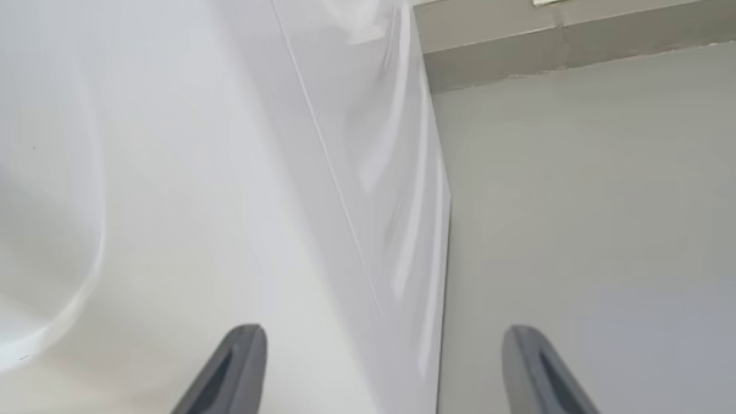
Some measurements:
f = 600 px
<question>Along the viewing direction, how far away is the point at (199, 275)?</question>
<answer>It's about 11.7 inches away.</answer>
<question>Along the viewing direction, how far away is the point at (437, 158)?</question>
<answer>It's about 25.6 inches away.</answer>
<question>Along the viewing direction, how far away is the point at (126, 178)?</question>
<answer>It's about 10.4 inches away.</answer>
